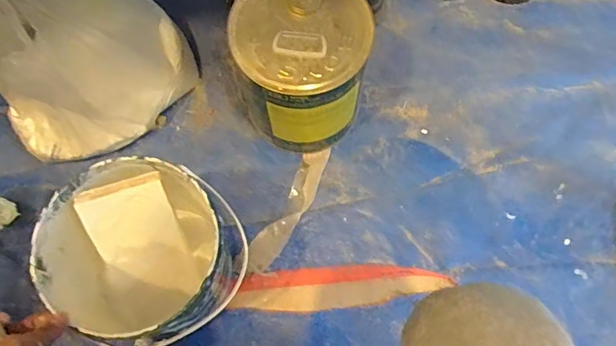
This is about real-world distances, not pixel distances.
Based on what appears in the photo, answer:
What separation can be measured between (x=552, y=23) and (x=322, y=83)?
455 mm

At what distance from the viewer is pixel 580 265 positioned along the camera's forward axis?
67.8cm

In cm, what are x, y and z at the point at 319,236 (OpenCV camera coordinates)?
(1.6, 8.7, 69.0)

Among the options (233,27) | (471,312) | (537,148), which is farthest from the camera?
(537,148)

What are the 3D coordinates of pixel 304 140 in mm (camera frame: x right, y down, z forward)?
(-4, -45, 677)

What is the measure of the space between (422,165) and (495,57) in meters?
0.214

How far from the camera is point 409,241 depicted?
0.689 m

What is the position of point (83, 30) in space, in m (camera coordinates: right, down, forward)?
(-0.271, -0.173, 0.607)

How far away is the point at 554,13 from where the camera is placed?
0.784 metres

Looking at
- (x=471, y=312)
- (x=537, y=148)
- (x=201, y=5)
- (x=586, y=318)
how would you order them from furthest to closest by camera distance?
(x=201, y=5), (x=537, y=148), (x=586, y=318), (x=471, y=312)

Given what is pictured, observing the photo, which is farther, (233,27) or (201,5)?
(201,5)

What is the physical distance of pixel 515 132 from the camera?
73.6 cm

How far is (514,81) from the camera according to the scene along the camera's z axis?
75.3 centimetres

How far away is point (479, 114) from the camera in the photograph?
0.743 metres

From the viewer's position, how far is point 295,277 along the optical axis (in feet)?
2.222

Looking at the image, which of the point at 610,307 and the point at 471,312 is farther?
the point at 610,307

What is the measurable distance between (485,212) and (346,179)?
0.198 m

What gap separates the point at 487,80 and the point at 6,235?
2.339 ft

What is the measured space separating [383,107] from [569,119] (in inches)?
10.79

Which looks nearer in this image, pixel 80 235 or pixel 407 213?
pixel 80 235

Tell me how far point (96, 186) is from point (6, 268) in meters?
0.300

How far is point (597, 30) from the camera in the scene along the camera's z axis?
77.6 centimetres

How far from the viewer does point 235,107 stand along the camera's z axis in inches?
29.42
